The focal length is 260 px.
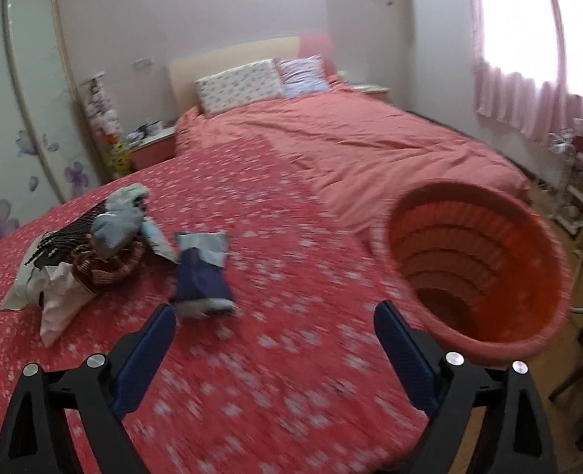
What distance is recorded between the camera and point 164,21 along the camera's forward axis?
1.447 m

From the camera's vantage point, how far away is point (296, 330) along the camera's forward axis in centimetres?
19.1

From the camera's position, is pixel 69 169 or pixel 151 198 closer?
pixel 151 198

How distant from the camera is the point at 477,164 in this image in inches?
33.06

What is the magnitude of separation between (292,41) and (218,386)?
8.248 ft

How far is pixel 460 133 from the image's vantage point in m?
2.192

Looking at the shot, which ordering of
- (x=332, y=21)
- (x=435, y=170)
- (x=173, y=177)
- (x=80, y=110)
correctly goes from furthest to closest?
(x=332, y=21)
(x=80, y=110)
(x=435, y=170)
(x=173, y=177)

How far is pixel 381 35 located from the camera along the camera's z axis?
208.9cm

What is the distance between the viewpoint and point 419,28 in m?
1.958

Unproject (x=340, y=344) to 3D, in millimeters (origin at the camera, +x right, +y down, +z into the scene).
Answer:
(36, 77, 177)

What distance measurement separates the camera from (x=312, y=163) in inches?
37.96

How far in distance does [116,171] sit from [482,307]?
2503 millimetres

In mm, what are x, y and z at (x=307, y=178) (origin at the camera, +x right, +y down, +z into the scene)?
(55, -195, 871)

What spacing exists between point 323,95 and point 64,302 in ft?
6.892

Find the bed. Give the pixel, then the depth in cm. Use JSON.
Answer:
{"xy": [277, 381], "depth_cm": 16.1}

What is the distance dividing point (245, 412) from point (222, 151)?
46.5cm

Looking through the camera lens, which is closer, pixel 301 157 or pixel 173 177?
pixel 173 177

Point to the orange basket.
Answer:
(542, 262)

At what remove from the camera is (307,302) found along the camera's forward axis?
209mm
